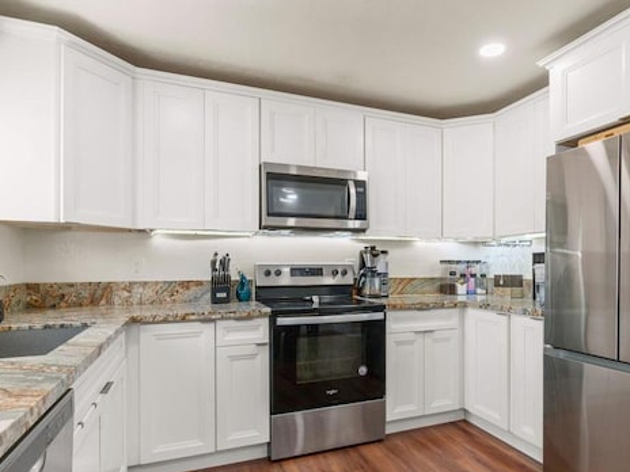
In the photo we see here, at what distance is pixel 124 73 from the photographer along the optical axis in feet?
8.94

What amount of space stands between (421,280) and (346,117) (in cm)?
152

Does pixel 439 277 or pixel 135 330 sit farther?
pixel 439 277

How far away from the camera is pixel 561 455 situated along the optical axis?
2.05 meters

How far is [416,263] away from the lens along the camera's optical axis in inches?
144

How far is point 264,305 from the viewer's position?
2.82 metres

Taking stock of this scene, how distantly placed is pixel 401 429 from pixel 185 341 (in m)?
1.64

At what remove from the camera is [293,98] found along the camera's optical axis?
307cm

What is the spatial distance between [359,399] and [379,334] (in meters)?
0.45

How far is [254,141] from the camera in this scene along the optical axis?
300 cm

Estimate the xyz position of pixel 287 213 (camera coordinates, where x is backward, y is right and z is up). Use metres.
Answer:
(-2.95, -0.18, 0.15)

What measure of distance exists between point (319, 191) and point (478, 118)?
142cm

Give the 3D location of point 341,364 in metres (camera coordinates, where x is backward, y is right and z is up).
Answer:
(-2.78, 0.18, -0.85)

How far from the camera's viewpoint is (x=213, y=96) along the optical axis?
2.93 meters

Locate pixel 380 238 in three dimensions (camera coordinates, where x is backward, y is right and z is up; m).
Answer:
(-3.38, 0.54, -0.02)

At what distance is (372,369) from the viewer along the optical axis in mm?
2833

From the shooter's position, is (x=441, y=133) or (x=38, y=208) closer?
(x=38, y=208)

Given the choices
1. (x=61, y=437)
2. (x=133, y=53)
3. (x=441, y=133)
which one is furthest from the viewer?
(x=441, y=133)

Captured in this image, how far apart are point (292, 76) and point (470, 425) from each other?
283 cm

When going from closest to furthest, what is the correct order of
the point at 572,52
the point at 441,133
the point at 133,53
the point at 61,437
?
the point at 61,437
the point at 572,52
the point at 133,53
the point at 441,133

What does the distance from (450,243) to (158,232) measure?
2388 millimetres

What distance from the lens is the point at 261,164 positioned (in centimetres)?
297

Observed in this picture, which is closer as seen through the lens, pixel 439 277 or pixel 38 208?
pixel 38 208
